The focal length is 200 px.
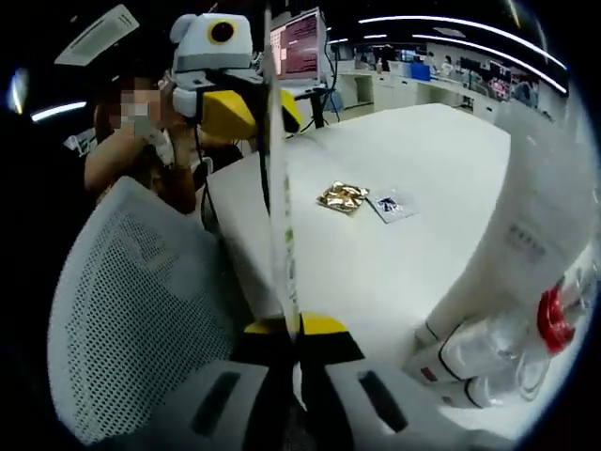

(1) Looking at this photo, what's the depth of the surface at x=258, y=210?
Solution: approximately 31.0 cm
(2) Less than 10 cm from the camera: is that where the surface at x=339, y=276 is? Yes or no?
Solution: no
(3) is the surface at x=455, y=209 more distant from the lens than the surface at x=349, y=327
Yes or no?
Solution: yes
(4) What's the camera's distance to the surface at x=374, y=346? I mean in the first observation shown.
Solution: approximately 14.2 cm
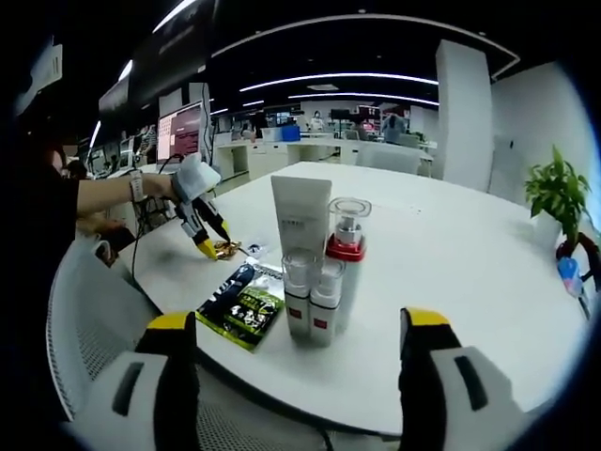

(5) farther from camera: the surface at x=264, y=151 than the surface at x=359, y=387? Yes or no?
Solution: yes
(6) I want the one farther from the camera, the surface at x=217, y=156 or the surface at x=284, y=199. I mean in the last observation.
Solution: the surface at x=217, y=156
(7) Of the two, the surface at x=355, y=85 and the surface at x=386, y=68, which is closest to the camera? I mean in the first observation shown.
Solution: the surface at x=386, y=68
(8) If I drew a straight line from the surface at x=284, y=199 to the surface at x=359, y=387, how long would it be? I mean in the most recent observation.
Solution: approximately 22.1 cm
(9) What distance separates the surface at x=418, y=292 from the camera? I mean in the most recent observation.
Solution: approximately 26.8 cm
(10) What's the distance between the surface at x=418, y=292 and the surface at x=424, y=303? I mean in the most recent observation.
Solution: approximately 2.4 cm
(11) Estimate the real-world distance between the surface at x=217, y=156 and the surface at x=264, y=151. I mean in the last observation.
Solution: approximately 114.1 cm
